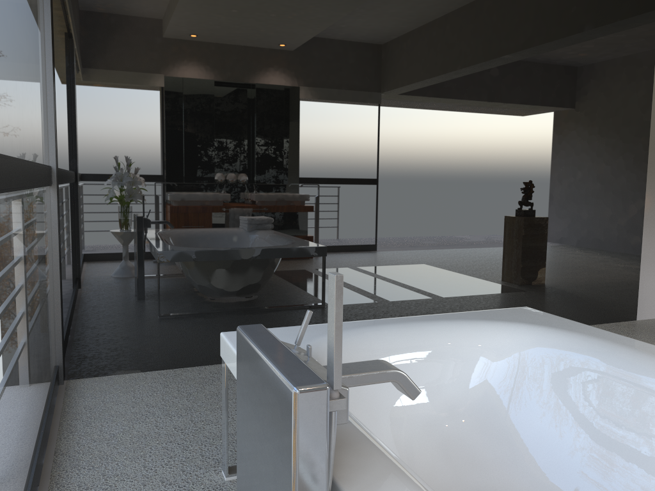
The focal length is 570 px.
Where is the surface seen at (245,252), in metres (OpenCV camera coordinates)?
(-0.46, 0.07, 3.17)

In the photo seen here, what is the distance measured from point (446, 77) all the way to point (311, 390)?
304cm

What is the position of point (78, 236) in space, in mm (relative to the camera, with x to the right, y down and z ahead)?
(-1249, -15, 2845)

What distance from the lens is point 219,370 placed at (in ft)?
10.1

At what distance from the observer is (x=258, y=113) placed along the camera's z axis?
10.2ft

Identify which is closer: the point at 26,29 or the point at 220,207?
the point at 220,207

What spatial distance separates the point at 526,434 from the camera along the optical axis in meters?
1.94

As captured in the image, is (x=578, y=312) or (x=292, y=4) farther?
(x=578, y=312)

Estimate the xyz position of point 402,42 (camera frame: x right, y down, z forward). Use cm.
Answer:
(45, -118, 340)

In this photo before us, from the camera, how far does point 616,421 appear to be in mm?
1741

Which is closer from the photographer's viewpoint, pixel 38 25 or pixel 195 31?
pixel 195 31

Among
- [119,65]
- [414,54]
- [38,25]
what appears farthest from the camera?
[38,25]

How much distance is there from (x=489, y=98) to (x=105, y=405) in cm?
286

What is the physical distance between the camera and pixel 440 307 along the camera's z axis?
3.68 metres

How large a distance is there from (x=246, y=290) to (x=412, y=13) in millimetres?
1918

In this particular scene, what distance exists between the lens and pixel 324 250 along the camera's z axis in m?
3.35

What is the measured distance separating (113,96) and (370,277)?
175 cm

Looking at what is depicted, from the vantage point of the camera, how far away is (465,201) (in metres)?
3.67

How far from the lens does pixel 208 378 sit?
2.95 m

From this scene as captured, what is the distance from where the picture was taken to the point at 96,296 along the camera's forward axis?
9.53 ft

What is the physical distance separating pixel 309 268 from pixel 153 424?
1284 millimetres

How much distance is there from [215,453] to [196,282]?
1145mm

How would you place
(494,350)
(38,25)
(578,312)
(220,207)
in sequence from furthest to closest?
(578,312) → (38,25) → (220,207) → (494,350)
